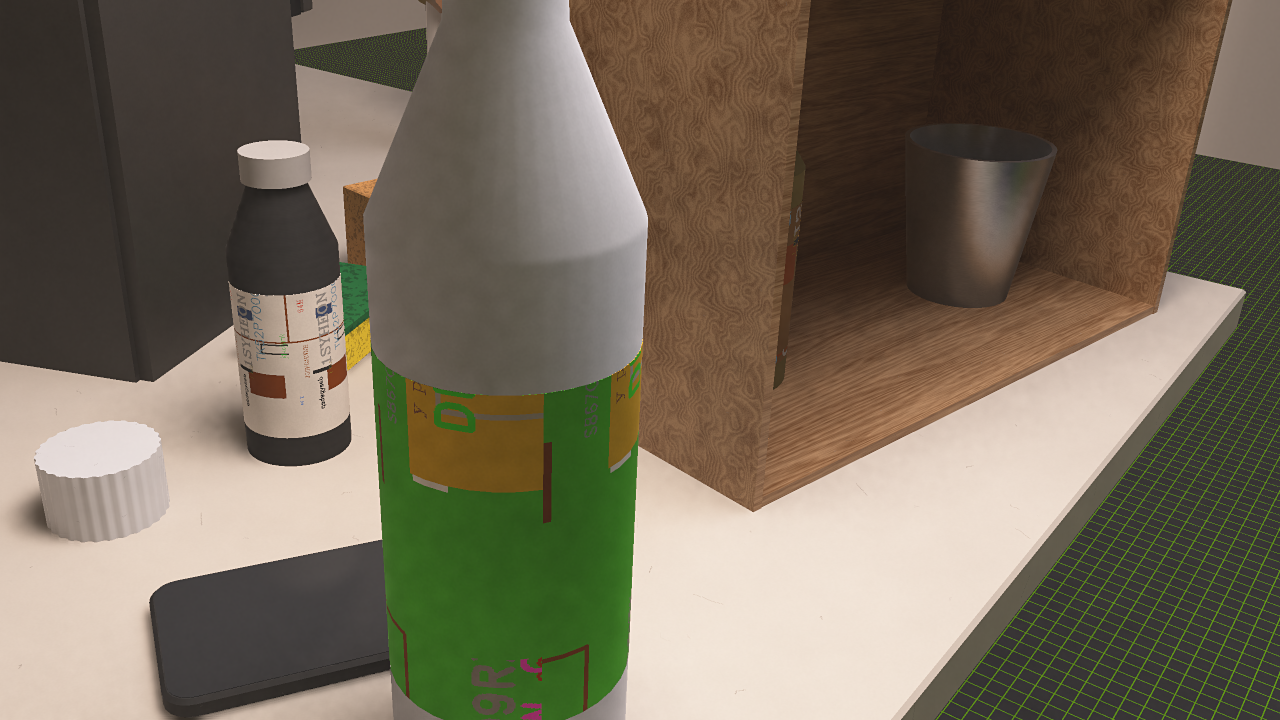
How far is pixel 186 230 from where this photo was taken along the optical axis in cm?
64.4

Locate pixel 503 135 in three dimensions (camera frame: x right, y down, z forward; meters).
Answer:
(-0.033, -0.054, 0.292)

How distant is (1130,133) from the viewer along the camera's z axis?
75.6cm

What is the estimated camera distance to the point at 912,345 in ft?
2.304

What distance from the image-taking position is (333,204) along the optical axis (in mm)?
907

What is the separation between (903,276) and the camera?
80.3 cm

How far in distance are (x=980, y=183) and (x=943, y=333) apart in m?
0.090

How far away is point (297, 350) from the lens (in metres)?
0.539

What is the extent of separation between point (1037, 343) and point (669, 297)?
10.87 inches

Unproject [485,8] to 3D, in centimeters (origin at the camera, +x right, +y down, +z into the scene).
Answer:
(-3.7, -8.4, 28.9)

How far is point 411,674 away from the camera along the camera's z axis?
36.0 cm

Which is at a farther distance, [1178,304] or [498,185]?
[1178,304]

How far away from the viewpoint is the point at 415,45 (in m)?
5.972

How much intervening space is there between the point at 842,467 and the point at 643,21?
0.228 metres

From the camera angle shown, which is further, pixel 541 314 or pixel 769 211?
pixel 769 211

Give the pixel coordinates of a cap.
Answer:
(102, 480)

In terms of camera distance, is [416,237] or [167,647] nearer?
[416,237]

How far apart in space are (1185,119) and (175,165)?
0.578 m
